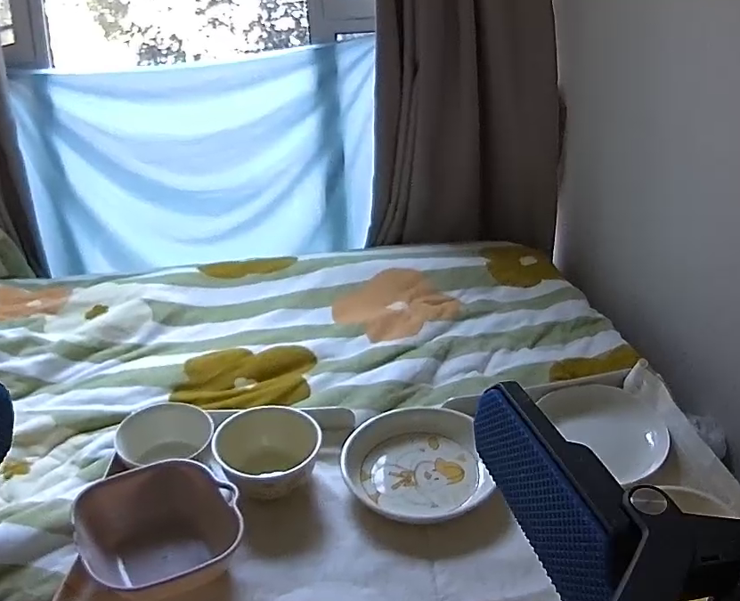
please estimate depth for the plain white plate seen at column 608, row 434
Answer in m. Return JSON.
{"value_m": 0.612}
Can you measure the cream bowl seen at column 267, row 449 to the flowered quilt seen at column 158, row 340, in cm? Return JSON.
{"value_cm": 67.5}
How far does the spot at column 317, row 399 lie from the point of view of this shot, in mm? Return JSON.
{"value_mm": 968}
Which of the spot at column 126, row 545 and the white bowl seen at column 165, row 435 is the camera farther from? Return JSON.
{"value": "white bowl seen at column 165, row 435"}
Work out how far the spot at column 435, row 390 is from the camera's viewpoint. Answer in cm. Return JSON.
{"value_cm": 100.8}
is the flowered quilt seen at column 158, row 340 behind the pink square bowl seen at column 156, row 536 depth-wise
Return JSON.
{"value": true}
